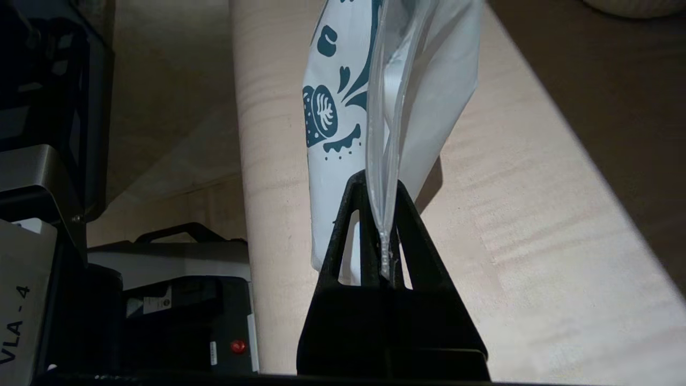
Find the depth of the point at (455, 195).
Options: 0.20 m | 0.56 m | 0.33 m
0.20 m
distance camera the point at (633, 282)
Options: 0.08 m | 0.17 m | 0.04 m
0.17 m
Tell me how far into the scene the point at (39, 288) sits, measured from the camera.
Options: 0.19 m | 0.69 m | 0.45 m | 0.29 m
0.29 m
